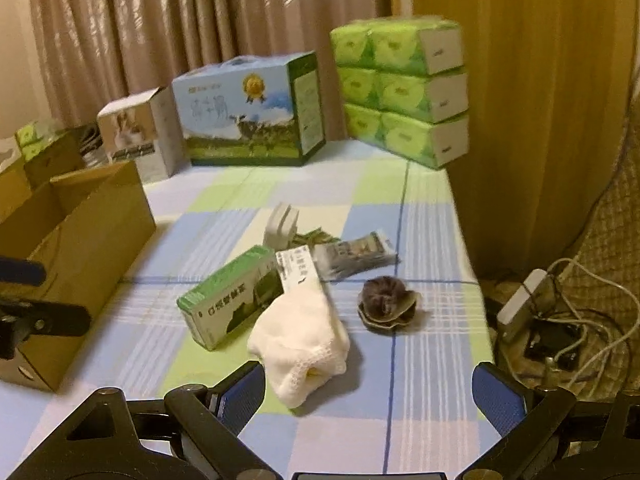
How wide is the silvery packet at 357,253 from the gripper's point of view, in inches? 1.6 in, roughly.
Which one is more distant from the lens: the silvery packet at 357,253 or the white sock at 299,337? It's the silvery packet.
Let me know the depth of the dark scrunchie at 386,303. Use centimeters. Estimated at 36.2 cm.
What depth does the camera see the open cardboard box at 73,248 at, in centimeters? Close to 36.6 cm.
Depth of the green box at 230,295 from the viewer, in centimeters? About 37.1 cm from the camera.
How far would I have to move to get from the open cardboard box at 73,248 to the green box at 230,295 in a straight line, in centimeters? approx 22.2 cm
